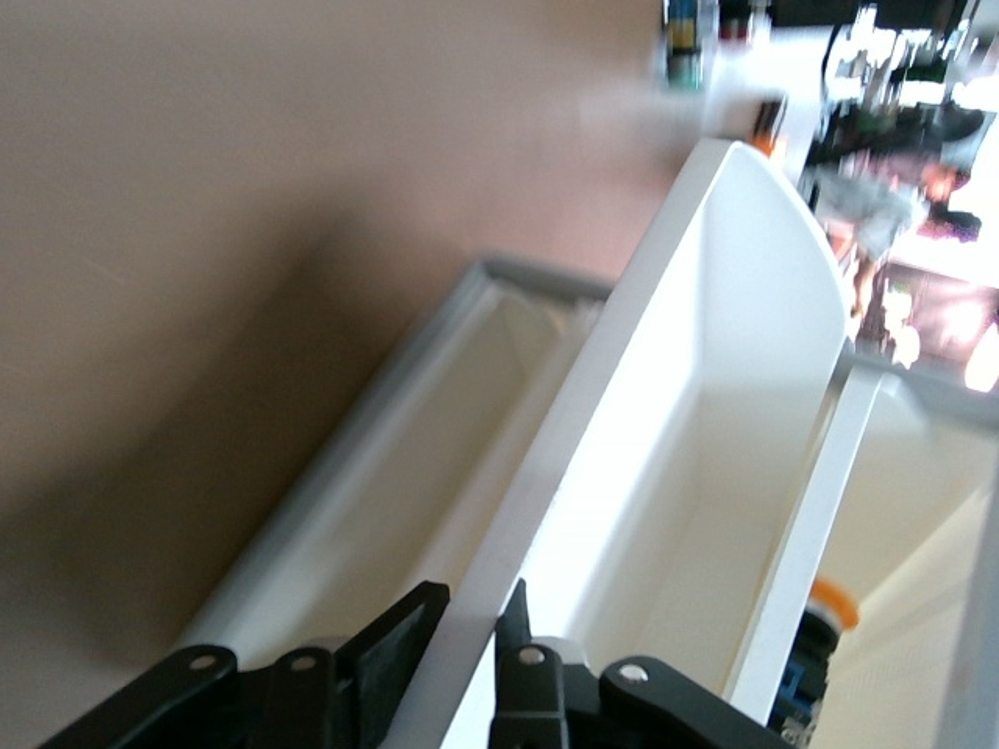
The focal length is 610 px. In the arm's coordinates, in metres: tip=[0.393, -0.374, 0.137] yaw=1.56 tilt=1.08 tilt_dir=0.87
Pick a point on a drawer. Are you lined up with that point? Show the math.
Drawer: at (687, 439)
Where the gripper would land, going straight down: (159, 410)
Gap right in the image ≈ 0.163 m
Gap up in the image ≈ -0.064 m
Image right, in the arm's axes = (cos(yaw), sin(yaw)) = (cos(1.56), sin(1.56)) = (0.011, 1.000)
Image up, in the arm's axes = (-sin(yaw), cos(yaw)) = (-1.000, 0.011)
Move = gap right × image right + gap up × image up = 0.163 × (0.011, 1.000) + (-0.064) × (-1.000, 0.011) = (0.066, 0.162) m
Target = tip + move = (0.393, -0.374) + (0.066, 0.162) = (0.459, -0.212) m
Distance to move = √(0.066² + 0.162²) = 0.175 m
Lined up (within 0.02 m)? 0.175 ≥ 0.02, so no
